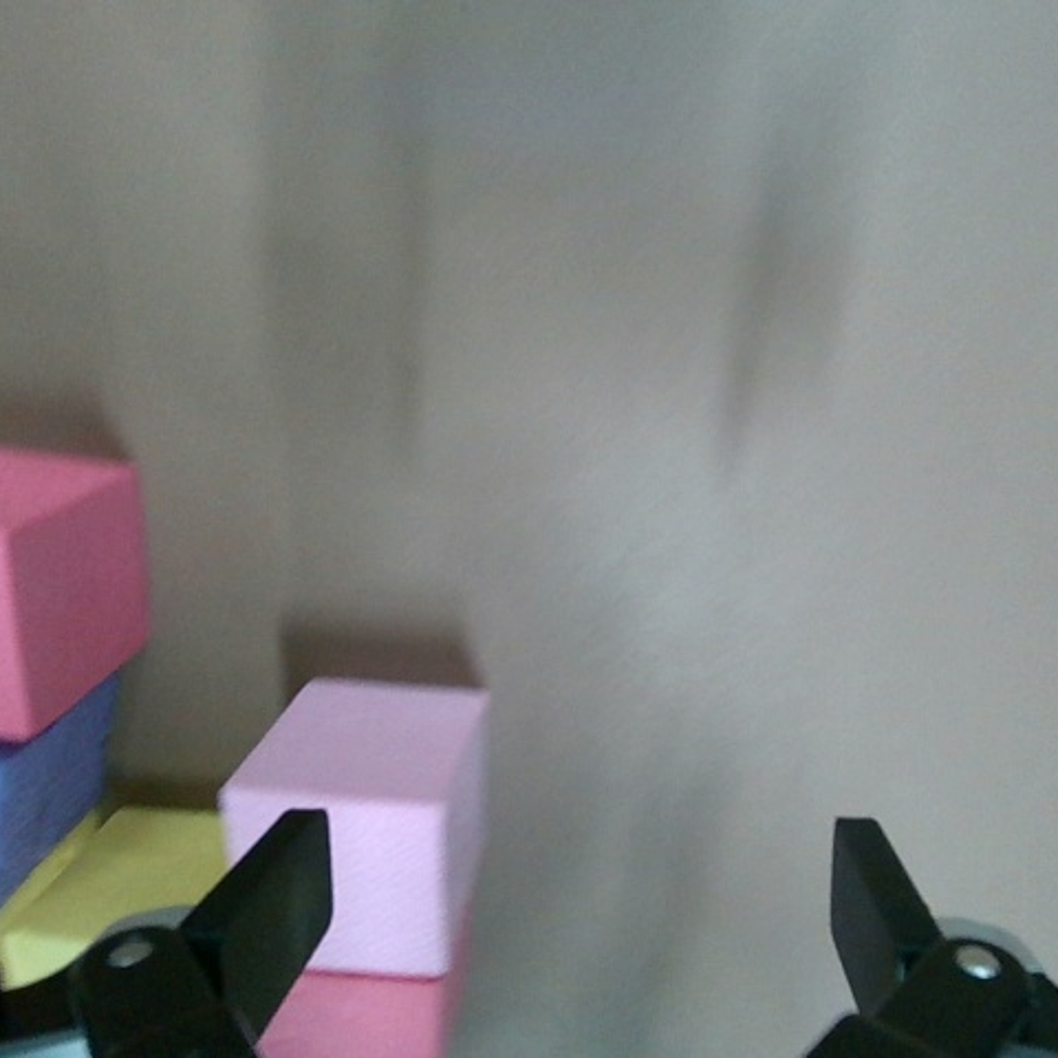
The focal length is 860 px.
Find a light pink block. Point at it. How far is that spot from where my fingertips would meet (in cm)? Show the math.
Where the fingertips would meet: pixel (583, 861), depth ≈ 16.4 cm
Light pink block: pixel (382, 754), depth ≈ 23.8 cm
Forward = object depth − fingertip depth = 23.8 − 16.4 = 7.4 cm
Right of the fingertips ≈ -6.1 cm
Down from the fingertips ≈ -0.2 cm
Straight-line distance = √(forward² + right² + down²) = √(7.4² + (-6.1)² + (-0.2)²) = 9.6 cm
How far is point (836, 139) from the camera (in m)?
0.23
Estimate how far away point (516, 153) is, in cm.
23.1
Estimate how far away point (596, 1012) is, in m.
0.33
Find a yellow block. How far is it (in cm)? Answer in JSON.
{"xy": [157, 858], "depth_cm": 27.8}
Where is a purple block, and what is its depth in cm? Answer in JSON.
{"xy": [5, 799], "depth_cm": 22.8}
